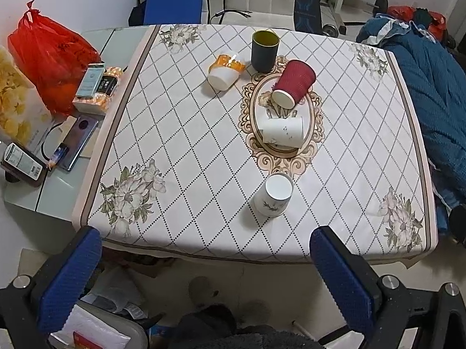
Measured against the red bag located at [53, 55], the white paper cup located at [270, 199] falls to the right in the image.
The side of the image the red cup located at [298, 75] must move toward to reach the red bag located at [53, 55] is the left.
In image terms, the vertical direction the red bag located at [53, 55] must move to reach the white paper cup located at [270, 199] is down.
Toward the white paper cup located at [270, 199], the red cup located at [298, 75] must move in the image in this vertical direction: down.
